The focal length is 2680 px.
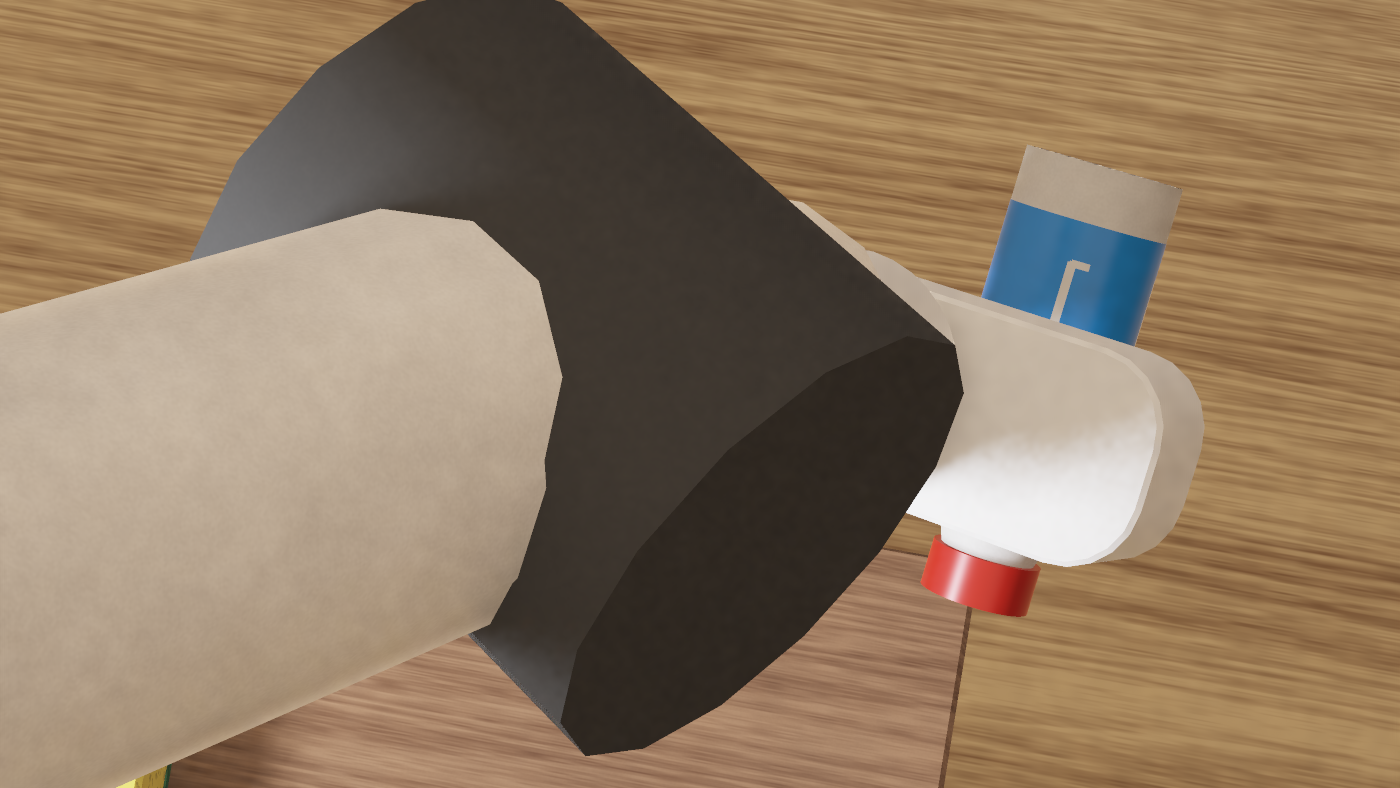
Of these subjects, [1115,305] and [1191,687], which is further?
[1191,687]

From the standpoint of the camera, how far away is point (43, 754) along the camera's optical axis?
37.8 cm

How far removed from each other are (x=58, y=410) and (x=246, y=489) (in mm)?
30

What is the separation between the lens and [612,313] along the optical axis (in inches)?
17.47

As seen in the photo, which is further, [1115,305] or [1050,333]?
[1115,305]

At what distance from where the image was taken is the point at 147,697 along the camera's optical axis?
1.278ft

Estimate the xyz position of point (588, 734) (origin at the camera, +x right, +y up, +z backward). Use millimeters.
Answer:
(-20, -60, -471)

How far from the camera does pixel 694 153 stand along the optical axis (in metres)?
0.47

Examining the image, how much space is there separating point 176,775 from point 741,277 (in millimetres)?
530

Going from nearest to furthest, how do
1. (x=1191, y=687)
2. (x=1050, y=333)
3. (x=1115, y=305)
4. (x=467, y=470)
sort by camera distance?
(x=467, y=470)
(x=1050, y=333)
(x=1115, y=305)
(x=1191, y=687)

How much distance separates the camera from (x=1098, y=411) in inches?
22.71

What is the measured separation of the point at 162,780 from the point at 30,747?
547mm

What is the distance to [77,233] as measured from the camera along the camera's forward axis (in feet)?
6.61

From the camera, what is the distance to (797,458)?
45.4 centimetres

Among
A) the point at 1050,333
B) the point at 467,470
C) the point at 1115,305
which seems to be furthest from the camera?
the point at 1115,305

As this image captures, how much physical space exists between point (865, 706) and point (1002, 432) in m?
0.37

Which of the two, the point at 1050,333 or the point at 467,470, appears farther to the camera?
the point at 1050,333

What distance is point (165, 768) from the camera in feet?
3.00

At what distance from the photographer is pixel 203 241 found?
18.86 inches

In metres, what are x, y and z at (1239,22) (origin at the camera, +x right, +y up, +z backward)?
(0.430, 0.296, -2.137)

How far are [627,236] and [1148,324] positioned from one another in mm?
1568

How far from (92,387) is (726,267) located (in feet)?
0.37

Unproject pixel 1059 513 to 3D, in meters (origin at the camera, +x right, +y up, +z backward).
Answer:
(0.078, -0.026, -0.581)
